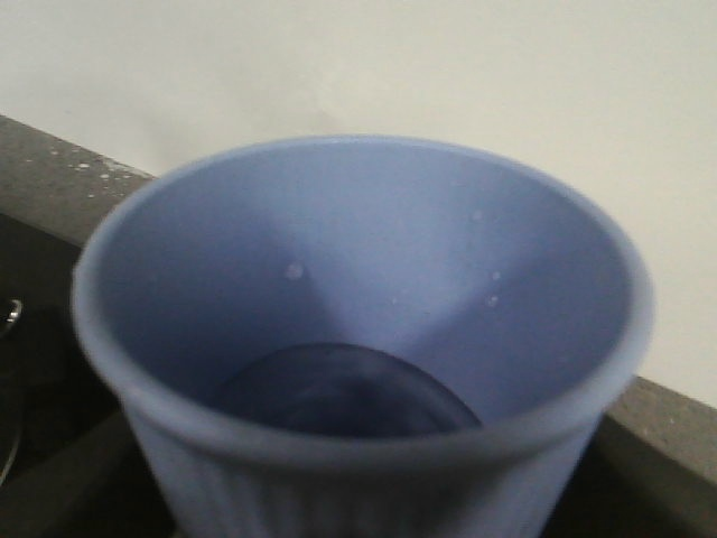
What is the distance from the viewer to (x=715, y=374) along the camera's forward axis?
1.259 ft

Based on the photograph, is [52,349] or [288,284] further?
[52,349]

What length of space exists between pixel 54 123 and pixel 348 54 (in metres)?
0.245

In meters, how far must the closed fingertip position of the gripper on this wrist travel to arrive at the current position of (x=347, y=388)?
0.020

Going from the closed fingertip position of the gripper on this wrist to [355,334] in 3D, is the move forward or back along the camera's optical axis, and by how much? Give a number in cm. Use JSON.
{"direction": "forward", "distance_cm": 1.9}

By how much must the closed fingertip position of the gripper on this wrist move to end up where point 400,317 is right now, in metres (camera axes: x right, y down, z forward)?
(0.008, -0.017, 0.016)

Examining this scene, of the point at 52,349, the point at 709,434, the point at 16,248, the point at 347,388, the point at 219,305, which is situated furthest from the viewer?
the point at 709,434

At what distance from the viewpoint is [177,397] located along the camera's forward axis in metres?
0.071

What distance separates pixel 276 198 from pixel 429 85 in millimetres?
246

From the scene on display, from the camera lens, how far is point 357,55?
33.5cm

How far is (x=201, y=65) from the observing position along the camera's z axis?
1.200ft

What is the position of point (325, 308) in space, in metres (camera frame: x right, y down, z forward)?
(-0.007, 0.012, 0.129)

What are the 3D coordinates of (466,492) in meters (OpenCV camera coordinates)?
(0.013, 0.028, 0.066)

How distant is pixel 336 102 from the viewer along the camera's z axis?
354 mm

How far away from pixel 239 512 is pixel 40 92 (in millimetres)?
435

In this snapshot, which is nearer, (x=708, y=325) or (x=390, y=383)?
(x=390, y=383)

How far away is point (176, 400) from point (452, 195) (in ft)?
0.220

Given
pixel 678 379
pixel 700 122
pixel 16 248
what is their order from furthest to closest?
pixel 678 379
pixel 16 248
pixel 700 122

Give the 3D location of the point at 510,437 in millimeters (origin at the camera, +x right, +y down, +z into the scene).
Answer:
(20, 24, 72)

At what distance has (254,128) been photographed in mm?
380

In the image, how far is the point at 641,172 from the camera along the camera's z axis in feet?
1.063

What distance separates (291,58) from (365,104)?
5.4 centimetres

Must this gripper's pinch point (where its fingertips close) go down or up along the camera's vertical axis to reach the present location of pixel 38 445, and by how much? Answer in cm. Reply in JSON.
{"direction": "down", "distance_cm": 5.1}

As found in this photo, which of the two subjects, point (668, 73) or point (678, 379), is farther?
point (678, 379)

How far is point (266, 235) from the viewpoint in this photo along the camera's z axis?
114 millimetres

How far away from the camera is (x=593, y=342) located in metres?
0.084

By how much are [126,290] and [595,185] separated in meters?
0.312
